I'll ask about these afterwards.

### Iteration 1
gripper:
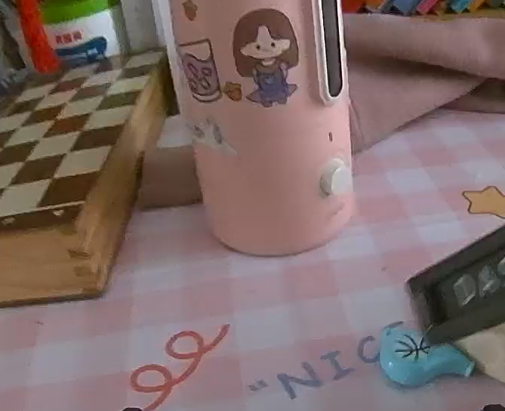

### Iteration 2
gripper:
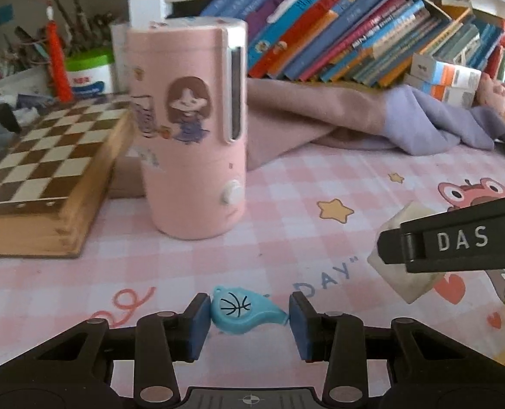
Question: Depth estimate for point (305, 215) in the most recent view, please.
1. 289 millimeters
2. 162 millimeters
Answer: 1.

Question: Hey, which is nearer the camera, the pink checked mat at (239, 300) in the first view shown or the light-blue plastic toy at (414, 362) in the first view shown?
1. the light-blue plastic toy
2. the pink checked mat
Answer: 1.

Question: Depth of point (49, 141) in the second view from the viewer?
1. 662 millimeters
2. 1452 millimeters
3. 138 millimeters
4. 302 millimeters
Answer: 4.

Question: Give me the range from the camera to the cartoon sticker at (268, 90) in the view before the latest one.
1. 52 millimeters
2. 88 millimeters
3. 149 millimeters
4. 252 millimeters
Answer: 4.

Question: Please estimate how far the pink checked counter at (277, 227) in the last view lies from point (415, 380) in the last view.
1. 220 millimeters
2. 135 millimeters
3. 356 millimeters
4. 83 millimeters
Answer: 1.

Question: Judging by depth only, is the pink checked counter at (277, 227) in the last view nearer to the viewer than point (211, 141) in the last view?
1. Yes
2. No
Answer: 2.

